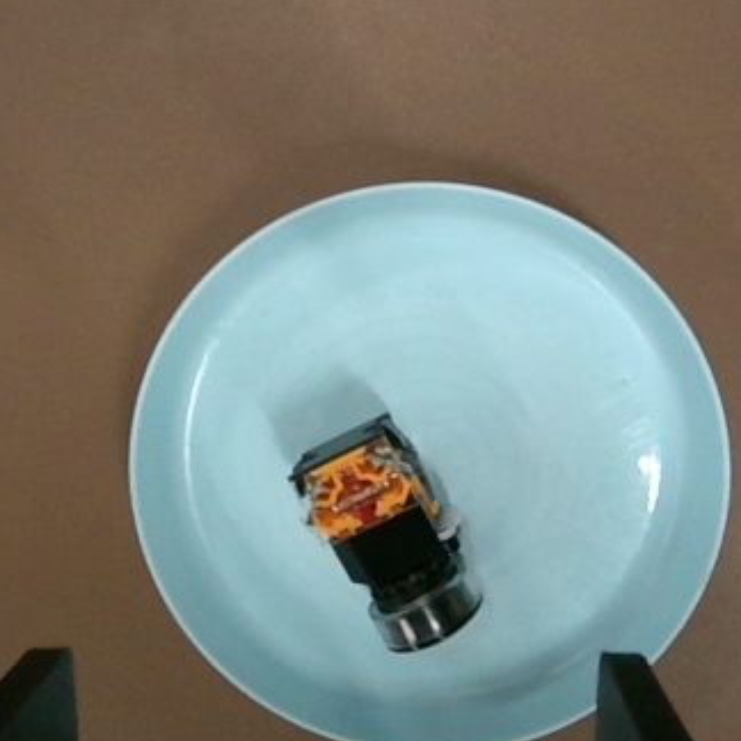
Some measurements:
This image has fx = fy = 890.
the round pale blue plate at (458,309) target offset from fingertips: 3.1 cm right, 6.9 cm up, 12.1 cm forward
